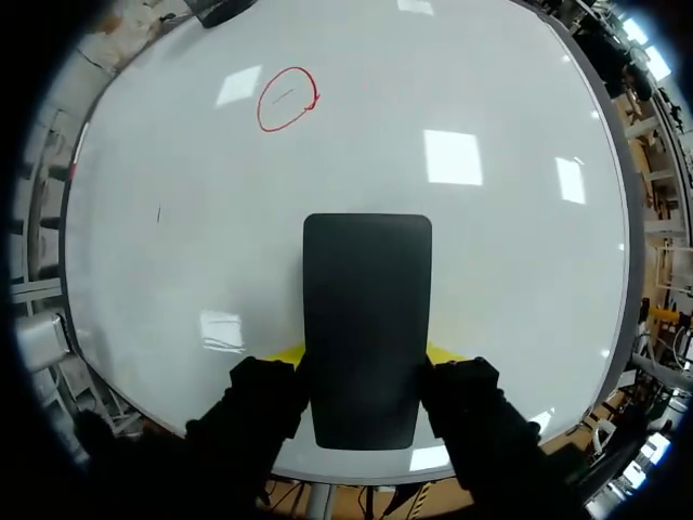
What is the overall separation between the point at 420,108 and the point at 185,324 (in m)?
0.221

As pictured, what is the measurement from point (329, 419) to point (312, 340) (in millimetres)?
41

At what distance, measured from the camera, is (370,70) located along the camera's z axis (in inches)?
4.52

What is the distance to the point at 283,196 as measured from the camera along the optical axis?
12.2cm

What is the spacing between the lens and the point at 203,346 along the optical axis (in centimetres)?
13.0

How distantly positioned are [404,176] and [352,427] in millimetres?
131

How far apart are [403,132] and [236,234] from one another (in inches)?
4.60

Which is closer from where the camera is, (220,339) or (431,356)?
(431,356)

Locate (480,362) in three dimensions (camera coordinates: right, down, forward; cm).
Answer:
(4.9, 4.1, 7.7)

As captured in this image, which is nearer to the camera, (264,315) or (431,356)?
(431,356)

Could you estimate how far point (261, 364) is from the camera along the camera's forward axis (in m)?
0.077

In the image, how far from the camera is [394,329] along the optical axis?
8.3 cm

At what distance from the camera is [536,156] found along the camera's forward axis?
0.373 ft

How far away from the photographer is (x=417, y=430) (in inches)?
5.08

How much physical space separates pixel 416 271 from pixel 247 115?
147 mm

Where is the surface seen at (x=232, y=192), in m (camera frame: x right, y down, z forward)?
(-0.080, -0.043, 0.123)

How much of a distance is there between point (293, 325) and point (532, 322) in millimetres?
158

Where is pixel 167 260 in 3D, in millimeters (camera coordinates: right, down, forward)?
(-146, 0, 127)

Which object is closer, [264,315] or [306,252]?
[306,252]

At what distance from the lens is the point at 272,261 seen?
0.124m

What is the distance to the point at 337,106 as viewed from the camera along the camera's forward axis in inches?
4.62
